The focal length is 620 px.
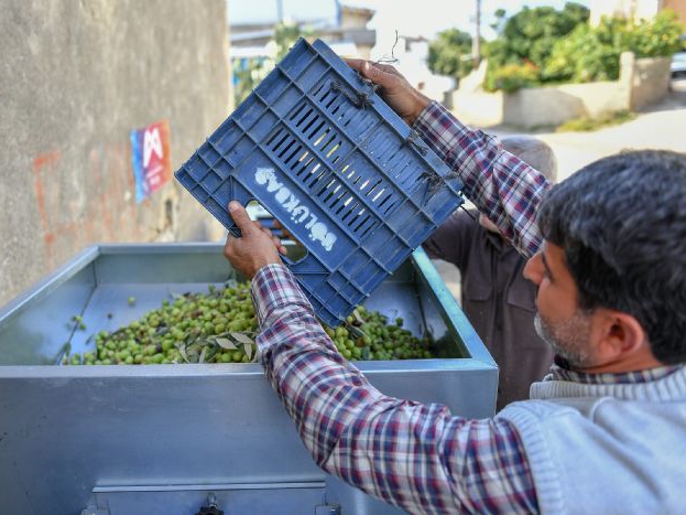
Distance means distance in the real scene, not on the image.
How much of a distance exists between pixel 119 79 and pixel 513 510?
527cm

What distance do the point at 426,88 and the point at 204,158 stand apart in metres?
24.2

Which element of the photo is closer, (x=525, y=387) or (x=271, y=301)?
(x=271, y=301)

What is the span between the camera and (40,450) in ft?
5.59

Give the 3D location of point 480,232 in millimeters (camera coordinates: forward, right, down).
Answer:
(3159, 695, -128)

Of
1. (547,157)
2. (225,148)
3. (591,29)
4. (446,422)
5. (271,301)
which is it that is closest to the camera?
(446,422)

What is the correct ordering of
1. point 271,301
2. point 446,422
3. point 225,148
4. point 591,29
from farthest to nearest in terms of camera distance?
1. point 591,29
2. point 225,148
3. point 271,301
4. point 446,422

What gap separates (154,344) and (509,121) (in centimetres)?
2170

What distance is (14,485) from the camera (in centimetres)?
173

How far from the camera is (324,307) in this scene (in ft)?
6.81

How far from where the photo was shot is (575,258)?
123 cm

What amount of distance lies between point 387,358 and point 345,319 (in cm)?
21

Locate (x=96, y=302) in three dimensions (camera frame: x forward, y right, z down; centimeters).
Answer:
(288, -114, 21)

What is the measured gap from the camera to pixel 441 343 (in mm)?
2306

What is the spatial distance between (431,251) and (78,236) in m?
2.65

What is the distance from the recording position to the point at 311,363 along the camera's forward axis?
143 centimetres

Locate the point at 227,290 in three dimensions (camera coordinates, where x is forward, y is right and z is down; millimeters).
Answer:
(2714, -504, 144)

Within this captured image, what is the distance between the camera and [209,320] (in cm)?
244

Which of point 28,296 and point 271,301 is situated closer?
point 271,301

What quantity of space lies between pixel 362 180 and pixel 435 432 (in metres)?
0.99

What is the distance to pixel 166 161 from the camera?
7.11m

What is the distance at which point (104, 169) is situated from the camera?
5.09m

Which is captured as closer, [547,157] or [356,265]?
[356,265]
